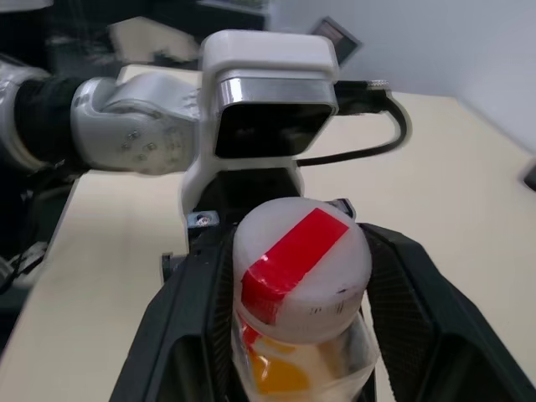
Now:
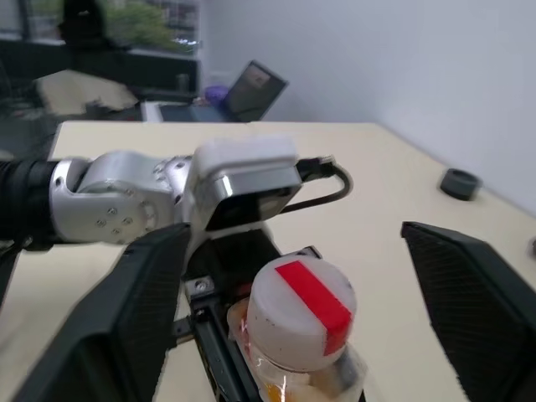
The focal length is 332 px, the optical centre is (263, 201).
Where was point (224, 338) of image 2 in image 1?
moved
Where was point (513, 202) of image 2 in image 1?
out of view
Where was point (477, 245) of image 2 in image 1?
on the gripper
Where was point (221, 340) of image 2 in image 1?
moved
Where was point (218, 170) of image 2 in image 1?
moved
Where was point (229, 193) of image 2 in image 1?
moved
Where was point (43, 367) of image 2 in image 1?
on the gripper
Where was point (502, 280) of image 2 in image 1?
on the gripper
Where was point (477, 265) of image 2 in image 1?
on the gripper
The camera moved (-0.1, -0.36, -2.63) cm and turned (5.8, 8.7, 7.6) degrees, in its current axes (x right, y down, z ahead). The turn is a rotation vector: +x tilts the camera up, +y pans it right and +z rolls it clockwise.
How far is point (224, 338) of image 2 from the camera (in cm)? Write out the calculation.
Same point in image 1: it moved, so can't triangulate
Depth ≈ 14.3 cm
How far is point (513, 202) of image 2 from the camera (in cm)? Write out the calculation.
Same point in image 1: out of view, so can't triangulate
Depth ≈ 62.2 cm
